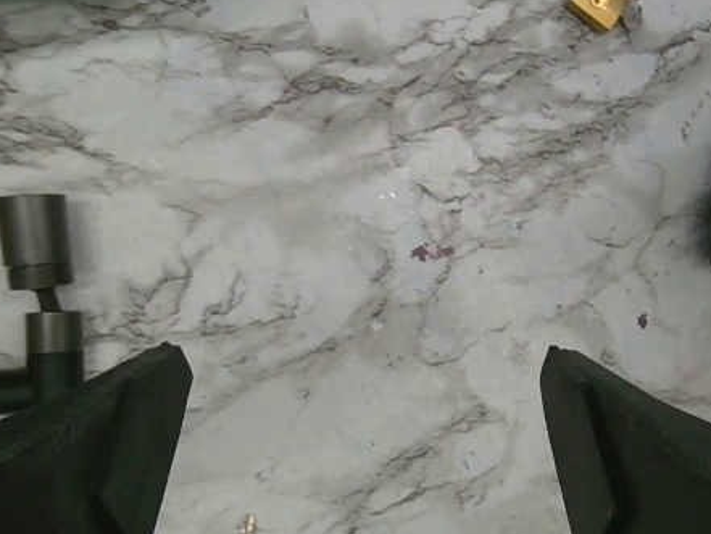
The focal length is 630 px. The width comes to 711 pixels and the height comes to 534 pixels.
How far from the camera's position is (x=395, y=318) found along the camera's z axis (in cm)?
34.4

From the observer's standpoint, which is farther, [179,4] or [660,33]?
[660,33]

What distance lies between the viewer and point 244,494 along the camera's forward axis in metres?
0.324

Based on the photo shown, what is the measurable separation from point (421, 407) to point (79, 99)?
0.233 metres

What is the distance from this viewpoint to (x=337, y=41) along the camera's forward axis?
33.8 centimetres

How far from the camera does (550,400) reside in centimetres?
14.3

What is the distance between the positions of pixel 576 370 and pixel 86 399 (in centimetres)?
9.2

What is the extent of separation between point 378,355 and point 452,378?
46 mm

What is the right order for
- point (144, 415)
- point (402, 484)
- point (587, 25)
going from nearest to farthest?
point (144, 415)
point (402, 484)
point (587, 25)

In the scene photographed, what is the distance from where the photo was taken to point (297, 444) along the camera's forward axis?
330mm

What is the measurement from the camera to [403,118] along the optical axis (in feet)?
1.138

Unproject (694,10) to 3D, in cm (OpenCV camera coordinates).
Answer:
(21.7, -16.5, 39.5)

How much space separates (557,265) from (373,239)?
0.373 ft

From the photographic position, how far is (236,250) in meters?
0.324

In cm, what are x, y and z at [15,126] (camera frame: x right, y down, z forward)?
(-15.7, -6.5, 30.1)

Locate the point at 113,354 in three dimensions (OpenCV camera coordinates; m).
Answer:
(-0.116, 0.042, 0.310)

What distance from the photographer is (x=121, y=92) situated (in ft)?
1.026

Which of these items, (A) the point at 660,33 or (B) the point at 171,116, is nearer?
(B) the point at 171,116

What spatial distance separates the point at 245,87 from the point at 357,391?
16.8 cm

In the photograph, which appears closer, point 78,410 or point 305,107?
point 78,410

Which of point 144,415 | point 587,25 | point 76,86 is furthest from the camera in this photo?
point 587,25

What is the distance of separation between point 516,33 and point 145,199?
0.742ft

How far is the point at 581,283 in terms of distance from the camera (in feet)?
1.221
